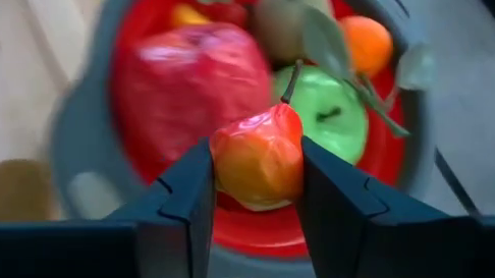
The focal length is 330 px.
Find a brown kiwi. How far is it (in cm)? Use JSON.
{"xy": [286, 9], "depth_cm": 18.9}
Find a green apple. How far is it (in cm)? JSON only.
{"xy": [331, 113], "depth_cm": 18.9}
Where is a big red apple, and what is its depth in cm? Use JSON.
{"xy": [184, 85], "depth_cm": 13.3}
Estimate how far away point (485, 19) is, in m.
2.06
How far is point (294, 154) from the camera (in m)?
0.09
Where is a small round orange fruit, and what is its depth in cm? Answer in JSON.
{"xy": [370, 43], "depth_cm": 20.4}
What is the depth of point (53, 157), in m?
0.13
